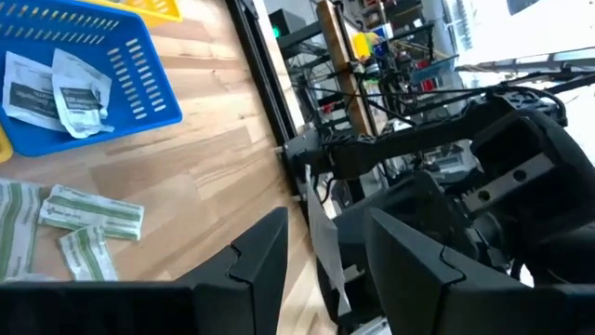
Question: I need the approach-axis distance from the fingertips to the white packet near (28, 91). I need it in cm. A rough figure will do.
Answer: 15 cm.

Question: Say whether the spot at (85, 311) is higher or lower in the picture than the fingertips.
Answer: In the picture, the spot at (85, 311) appears lower than the fingertips.

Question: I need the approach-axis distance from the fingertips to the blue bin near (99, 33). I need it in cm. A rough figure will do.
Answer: 22 cm.

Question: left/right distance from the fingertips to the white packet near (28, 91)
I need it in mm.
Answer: My estimate is 228 mm to the left.

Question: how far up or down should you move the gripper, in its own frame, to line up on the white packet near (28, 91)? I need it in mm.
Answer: You'd move 33 mm up.

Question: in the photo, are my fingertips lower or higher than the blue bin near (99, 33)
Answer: The fingertips are lower in the photo.

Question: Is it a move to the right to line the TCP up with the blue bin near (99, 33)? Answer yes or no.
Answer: no

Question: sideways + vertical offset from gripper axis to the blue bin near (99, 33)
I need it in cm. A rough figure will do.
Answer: You'd move 20 cm to the left and 8 cm up.

